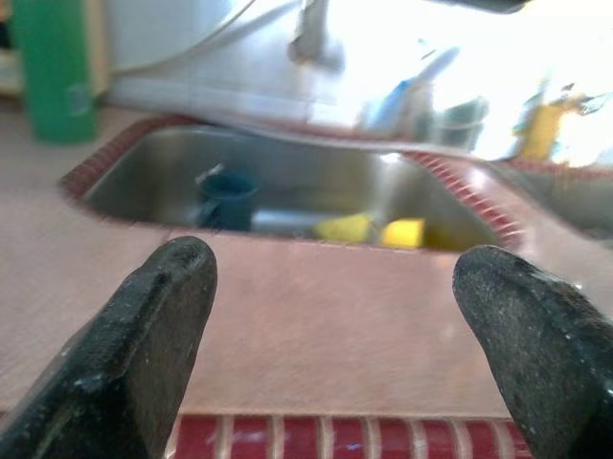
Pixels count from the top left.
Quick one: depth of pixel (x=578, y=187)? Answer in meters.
0.676 m, roughly.
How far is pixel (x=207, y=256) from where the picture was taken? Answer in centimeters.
Roughly 9.6 cm from the viewpoint.
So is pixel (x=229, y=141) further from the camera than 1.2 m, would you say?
No
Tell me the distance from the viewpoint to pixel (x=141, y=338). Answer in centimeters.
Maybe 6.2 cm.
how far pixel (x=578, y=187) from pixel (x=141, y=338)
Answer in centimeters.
Around 79.9 cm, point to point.
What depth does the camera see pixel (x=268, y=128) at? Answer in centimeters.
About 58.3 cm from the camera.
